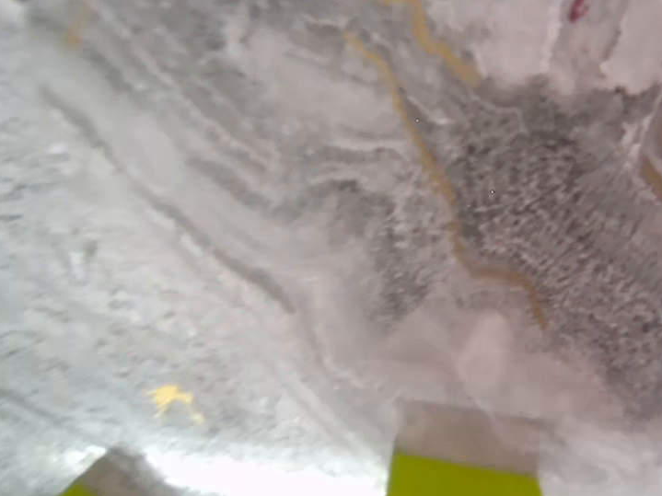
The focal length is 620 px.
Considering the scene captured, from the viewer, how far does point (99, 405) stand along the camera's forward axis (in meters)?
0.139

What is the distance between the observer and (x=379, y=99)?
0.120m

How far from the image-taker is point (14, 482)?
0.145m

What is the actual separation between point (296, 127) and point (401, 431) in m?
0.061

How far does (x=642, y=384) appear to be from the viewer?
11.8cm

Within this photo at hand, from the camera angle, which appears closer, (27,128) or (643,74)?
(643,74)

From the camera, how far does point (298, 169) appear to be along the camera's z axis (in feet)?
0.407

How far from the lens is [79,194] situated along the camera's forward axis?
132 millimetres

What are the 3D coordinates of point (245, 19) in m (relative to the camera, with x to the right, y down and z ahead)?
(-0.014, -0.038, 0.122)

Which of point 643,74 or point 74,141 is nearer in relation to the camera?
point 643,74

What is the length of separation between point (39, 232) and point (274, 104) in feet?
0.176

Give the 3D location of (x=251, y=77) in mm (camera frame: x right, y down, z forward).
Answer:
(-13, -28, 123)

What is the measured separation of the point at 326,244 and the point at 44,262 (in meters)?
0.057

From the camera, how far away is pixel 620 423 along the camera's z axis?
11.9 cm

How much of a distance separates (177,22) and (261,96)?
1.9 centimetres

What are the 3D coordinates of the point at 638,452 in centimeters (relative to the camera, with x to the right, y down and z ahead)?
(6.5, 4.0, 12.0)

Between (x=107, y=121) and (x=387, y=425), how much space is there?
0.255ft

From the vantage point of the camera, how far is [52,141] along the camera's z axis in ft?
0.432

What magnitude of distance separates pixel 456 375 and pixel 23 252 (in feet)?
0.296

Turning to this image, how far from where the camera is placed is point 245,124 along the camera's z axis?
12.5 cm
